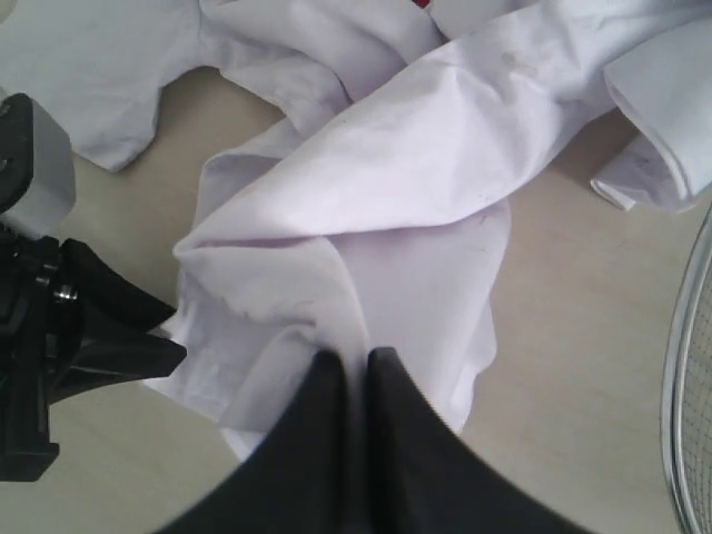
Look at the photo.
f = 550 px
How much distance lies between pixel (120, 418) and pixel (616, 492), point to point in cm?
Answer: 27
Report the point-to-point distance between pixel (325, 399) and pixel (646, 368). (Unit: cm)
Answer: 23
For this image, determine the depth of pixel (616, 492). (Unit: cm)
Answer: 26
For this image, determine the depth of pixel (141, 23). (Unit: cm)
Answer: 39
